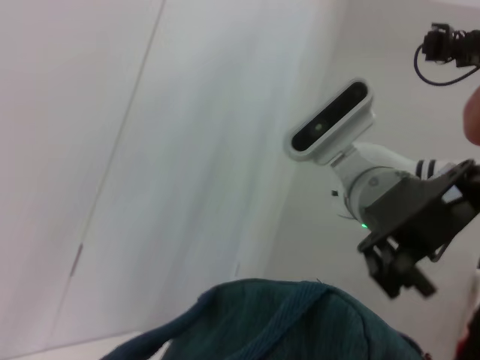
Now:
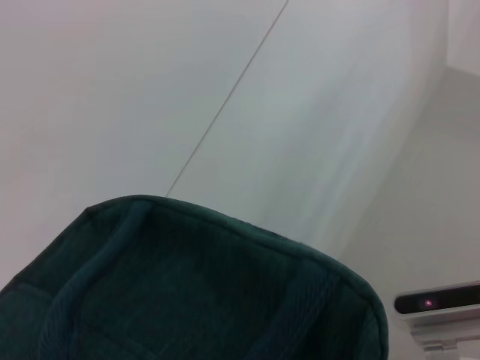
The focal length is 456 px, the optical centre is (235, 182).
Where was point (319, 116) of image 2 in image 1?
[238, 72]
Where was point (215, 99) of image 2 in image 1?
[124, 82]
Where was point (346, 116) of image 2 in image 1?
[265, 64]
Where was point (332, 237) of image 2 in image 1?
[273, 185]
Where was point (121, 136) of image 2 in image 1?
[22, 152]
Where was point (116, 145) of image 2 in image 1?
[19, 163]
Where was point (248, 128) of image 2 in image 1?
[167, 103]
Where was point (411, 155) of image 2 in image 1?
[332, 88]
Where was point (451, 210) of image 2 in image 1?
[379, 133]
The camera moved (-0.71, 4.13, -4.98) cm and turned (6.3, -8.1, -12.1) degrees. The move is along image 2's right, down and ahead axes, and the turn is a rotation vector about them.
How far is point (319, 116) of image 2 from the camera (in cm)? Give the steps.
Same point in image 1: (238, 72)
Lens distortion: small
Without the rotation = (238, 72) rotated by (-6.3, 8.1, 12.1) degrees = (320, 132)
Disparity in y = 132 - 116 = 16 px
Pixels from centre = 132 - 182 = -50 px
Depth = (focal length * move down - pixels from centre * move ahead) / disparity = (456 * 4.13 - (-50) * (-4.98)) / 16 = (1883.28 - 249) / 16 = 1634.28 / 16 = 102.1 cm
